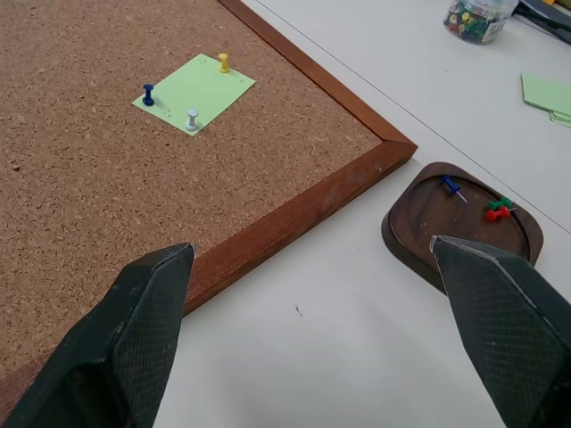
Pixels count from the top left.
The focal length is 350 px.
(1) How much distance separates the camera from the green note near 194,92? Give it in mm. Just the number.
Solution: 242
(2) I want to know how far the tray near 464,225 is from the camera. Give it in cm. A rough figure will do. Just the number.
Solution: 22
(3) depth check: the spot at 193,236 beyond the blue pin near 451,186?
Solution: no
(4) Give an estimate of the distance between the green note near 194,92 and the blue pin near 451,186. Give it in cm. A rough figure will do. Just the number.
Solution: 19
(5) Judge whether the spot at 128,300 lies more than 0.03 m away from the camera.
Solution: yes
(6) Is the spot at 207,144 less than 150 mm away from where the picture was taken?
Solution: no
